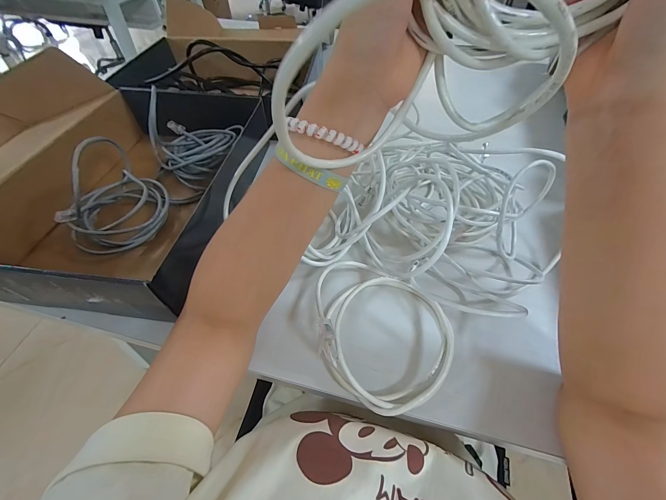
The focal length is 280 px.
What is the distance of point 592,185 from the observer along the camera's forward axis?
0.572 feet

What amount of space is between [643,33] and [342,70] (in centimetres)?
14.6

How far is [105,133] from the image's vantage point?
432mm

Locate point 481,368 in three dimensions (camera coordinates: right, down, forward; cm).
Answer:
(14.1, 11.3, 26.9)

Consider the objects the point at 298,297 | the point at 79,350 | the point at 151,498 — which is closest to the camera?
the point at 151,498

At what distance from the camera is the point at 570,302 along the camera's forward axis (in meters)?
0.214

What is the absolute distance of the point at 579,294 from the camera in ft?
0.668

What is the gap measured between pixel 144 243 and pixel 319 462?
0.315m

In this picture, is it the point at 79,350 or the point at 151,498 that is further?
the point at 79,350

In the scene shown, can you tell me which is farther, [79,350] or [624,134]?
[79,350]

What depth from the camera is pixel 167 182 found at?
42.4 centimetres

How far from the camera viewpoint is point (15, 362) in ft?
3.354

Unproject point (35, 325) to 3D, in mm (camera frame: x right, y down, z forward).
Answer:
(-1141, 290, 1082)

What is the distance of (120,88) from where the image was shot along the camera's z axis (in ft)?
1.475

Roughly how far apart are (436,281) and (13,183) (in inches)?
19.30

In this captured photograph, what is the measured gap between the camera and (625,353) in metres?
0.185

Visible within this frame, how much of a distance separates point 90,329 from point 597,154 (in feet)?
5.202

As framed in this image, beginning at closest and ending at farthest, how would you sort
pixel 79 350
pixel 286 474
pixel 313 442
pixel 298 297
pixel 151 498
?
pixel 151 498 < pixel 286 474 < pixel 313 442 < pixel 298 297 < pixel 79 350

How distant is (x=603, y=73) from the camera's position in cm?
15.4

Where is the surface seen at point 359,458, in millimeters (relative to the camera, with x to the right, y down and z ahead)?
(19, 151, 204)

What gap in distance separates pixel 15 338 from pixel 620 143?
163.8cm

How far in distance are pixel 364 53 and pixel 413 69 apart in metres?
0.040

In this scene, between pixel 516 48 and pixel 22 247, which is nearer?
pixel 516 48
